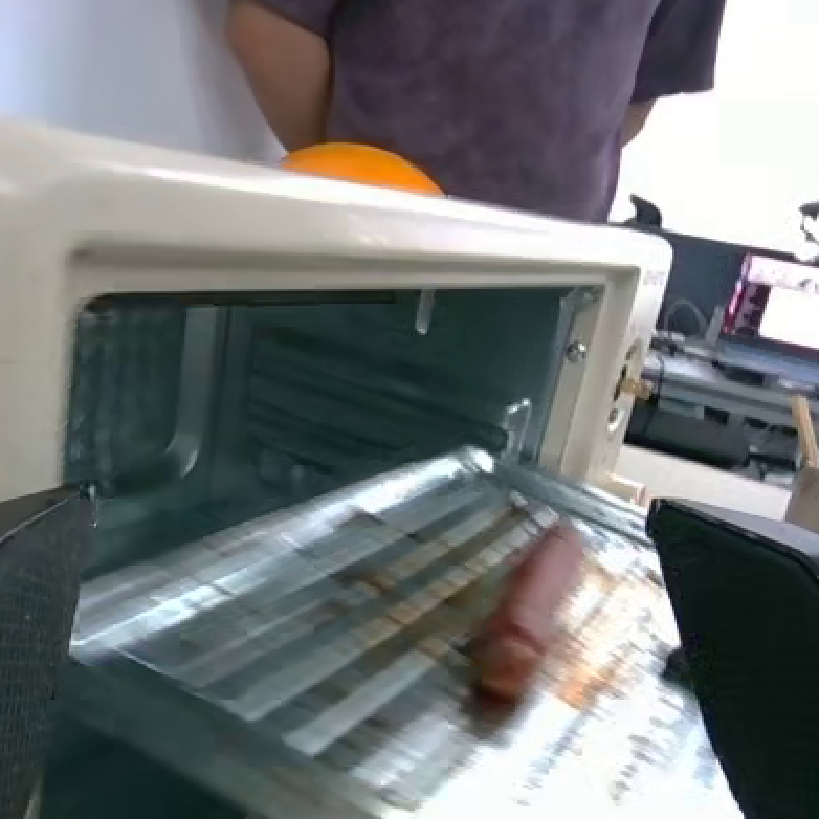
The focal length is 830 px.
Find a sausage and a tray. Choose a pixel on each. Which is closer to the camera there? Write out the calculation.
Sausage: pixel (520, 631), depth ≈ 22.2 cm
Tray: pixel (283, 658), depth ≈ 19.8 cm
Depths: 19.8 < 22.2
Closer to the camera: tray
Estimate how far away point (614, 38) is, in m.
0.81
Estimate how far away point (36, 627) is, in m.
0.08
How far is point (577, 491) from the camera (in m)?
0.36
